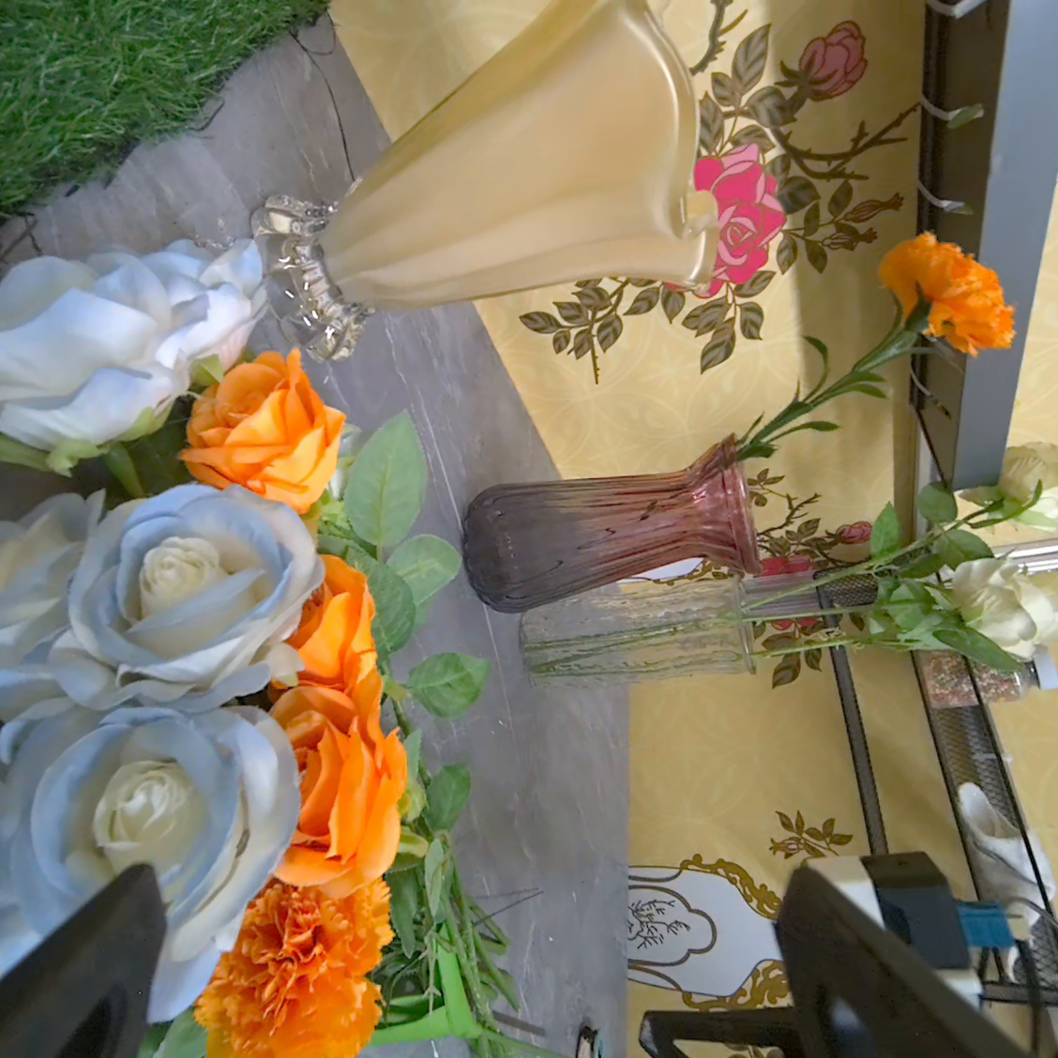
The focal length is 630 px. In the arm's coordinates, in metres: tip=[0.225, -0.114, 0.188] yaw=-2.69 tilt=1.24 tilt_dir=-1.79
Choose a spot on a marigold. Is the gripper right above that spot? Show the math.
Marigold: at (928, 267)
Where the gripper would land: (14, 865)
Gap right in the picture ≈ 0.276 m
Gap up in the picture ≈ 0.273 m
Picture right, in the arm's axes = (cos(yaw), sin(yaw)) = (cos(-2.69), sin(-2.69)) = (-0.900, -0.436)
Picture up, in the arm's axes = (-sin(yaw), cos(yaw)) = (0.436, -0.900)
Move = gap right × picture right + gap up × picture up = 0.276 × (-0.900, -0.436) + 0.273 × (0.436, -0.900) = (-0.129, -0.366) m
New position = tip + move = (0.225, -0.114) + (-0.129, -0.366) = (0.096, -0.480) m
Length of the move = √((-0.129)² + (-0.366)²) = 0.388 m
Lined up (within 0.02 m)? 0.388 ≥ 0.02, so no
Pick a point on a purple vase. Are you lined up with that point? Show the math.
Purple vase: at (559, 536)
Where the gripper would land: (14, 865)
Gap right in the picture ≈ 0.346 m
Gap up in the picture ≈ 0.195 m
Picture right, in the arm's axes = (cos(yaw), sin(yaw)) = (cos(-2.69), sin(-2.69)) = (-0.900, -0.436)
Picture up, in the arm's axes = (-sin(yaw), cos(yaw)) = (0.436, -0.900)
Move = gap right × picture right + gap up × picture up = 0.346 × (-0.900, -0.436) + 0.195 × (0.436, -0.900) = (-0.226, -0.326) m
New position = tip + move = (0.225, -0.114) + (-0.226, -0.326) = (-0.001, -0.440) m
Length of the move = √((-0.226)² + (-0.326)²) = 0.397 m
Lined up (within 0.02 m)? 0.397 ≥ 0.02, so no
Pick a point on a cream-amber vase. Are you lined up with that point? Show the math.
Cream-amber vase: at (534, 189)
Where the gripper would land: (14, 865)
Gap right in the picture ≈ 0.105 m
Gap up in the picture ≈ 0.251 m
Picture right, in the arm's axes = (cos(yaw), sin(yaw)) = (cos(-2.69), sin(-2.69)) = (-0.900, -0.436)
Picture up, in the arm's axes = (-sin(yaw), cos(yaw)) = (0.436, -0.900)
Move = gap right × picture right + gap up × picture up = 0.105 × (-0.900, -0.436) + 0.251 × (0.436, -0.900) = (0.015, -0.272) m
New position = tip + move = (0.225, -0.114) + (0.015, -0.272) = (0.240, -0.386) m
Length of the move = √(0.015² + (-0.272)²) = 0.272 m
Lined up (within 0.02 m)? 0.272 ≥ 0.02, so no
